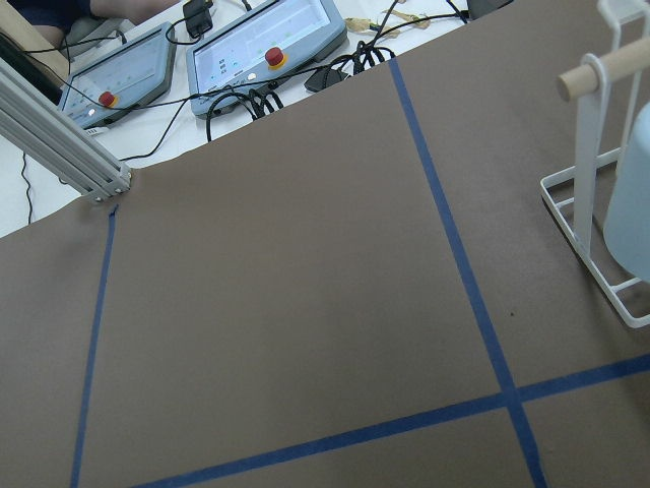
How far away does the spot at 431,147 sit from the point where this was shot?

about 46.3 centimeters

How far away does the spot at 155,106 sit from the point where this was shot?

about 93.1 centimeters

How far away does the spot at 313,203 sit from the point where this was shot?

about 48.9 centimeters

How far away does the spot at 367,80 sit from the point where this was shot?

about 55.1 centimeters

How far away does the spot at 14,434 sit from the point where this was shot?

about 49.6 centimeters

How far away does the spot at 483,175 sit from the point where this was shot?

about 42.3 centimeters

